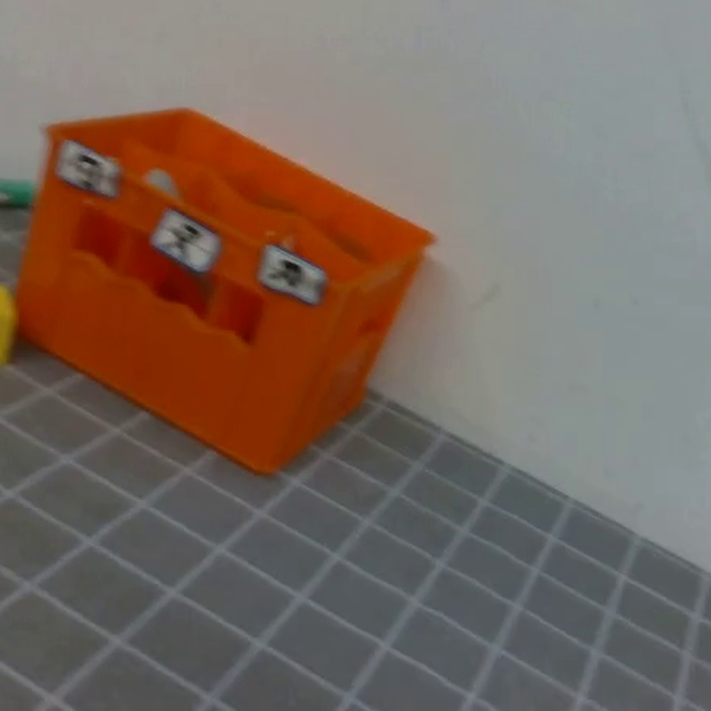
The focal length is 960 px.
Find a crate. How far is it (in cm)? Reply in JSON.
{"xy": [229, 294], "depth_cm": 52.8}
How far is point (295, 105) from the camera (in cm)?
64.0
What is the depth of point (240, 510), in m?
0.518
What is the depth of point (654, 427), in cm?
61.4
